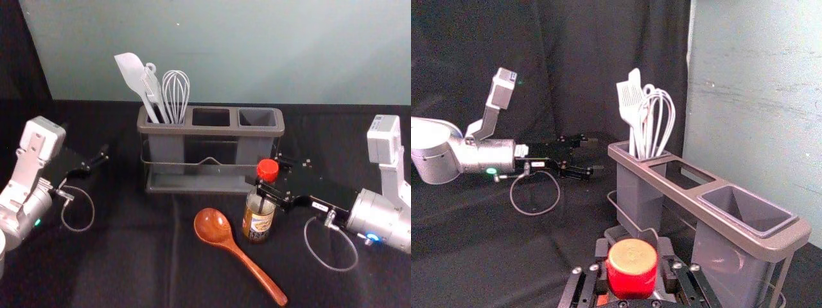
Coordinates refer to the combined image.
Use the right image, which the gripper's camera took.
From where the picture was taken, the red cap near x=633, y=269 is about 11.8 cm away.
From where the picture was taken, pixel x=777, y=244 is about 17.3 cm away.
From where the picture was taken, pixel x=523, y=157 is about 41.0 cm away.
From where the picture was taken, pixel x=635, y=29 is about 84.0 cm away.
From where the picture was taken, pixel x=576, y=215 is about 45.4 cm away.
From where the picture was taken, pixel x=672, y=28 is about 85.1 cm away.
